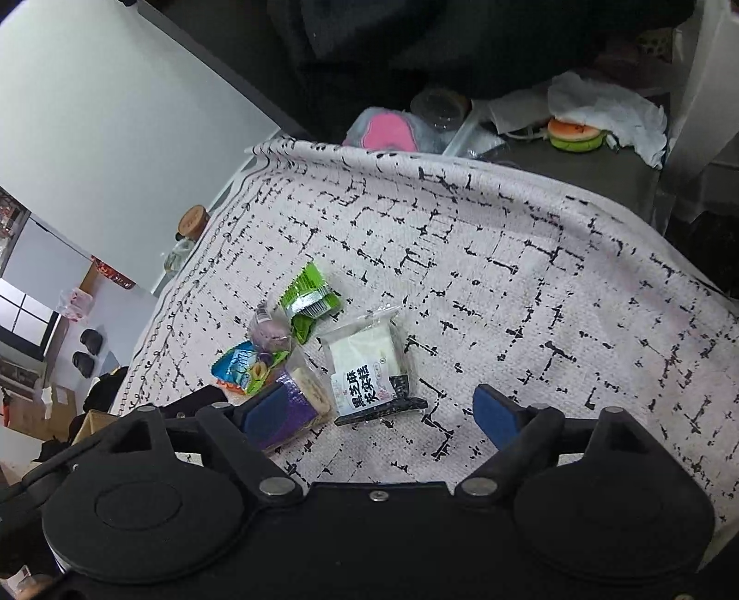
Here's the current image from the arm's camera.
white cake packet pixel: (365, 359)
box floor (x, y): No box floor visible
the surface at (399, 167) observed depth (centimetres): 25.2
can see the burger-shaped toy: Y
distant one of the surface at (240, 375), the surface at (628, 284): surface at (240, 375)
